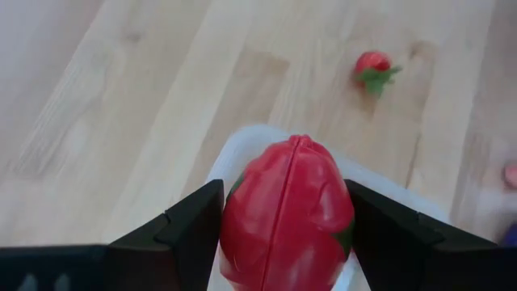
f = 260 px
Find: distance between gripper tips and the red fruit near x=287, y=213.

About 3.1 cm

